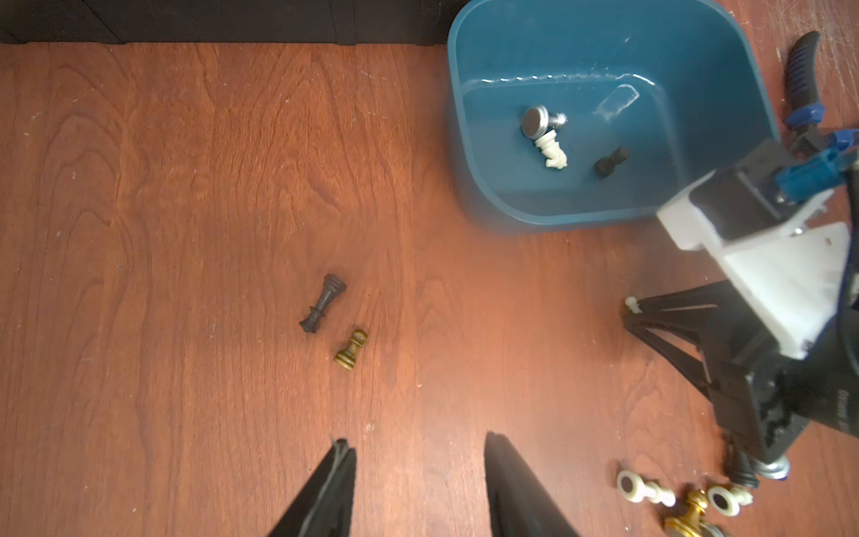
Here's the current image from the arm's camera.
### Looking at this frame, how far are the fingertips from the gold pawn at (347, 355) (m)?
0.133 m

